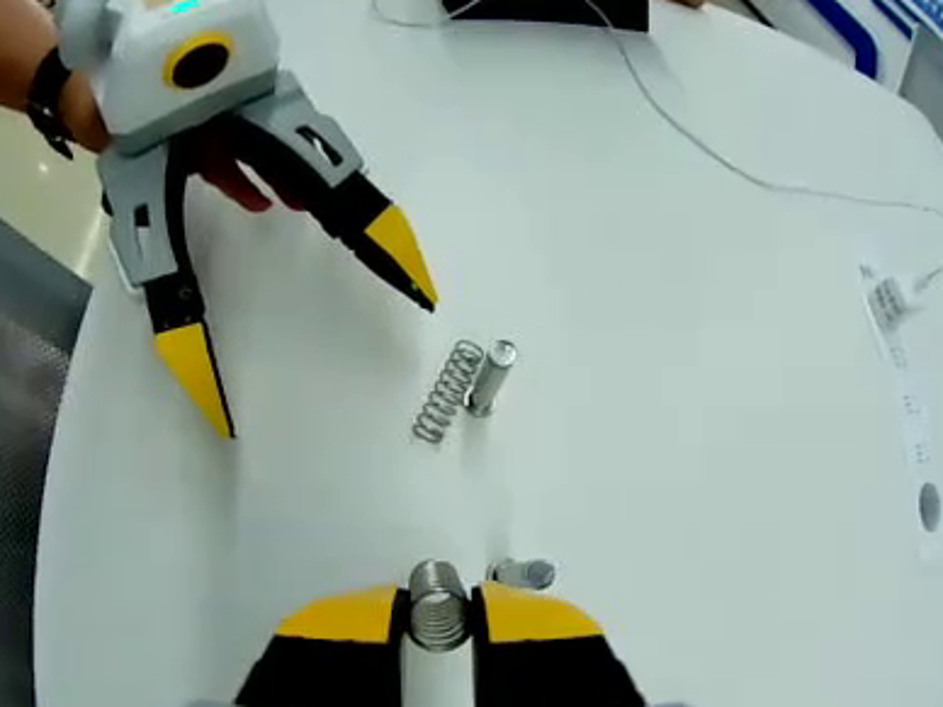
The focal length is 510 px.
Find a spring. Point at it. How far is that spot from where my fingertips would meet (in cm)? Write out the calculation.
Where the fingertips would meet: at (455, 578), depth ≈ 12.5 cm
Spring: at (455, 377), depth ≈ 25.7 cm
Ahead = object depth - fingertip depth = 25.7 - 12.5 = 13.2 cm
Right of the fingertips ≈ 0.4 cm
Down from the fingertips ≈ -4.5 cm
Distance = √(ahead² + right² + down²) = √(13.2² + 0.4² + (-4.5)²) = 14.0 cm
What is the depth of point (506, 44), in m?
0.405
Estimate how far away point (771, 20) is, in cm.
210.3
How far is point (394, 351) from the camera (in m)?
0.260
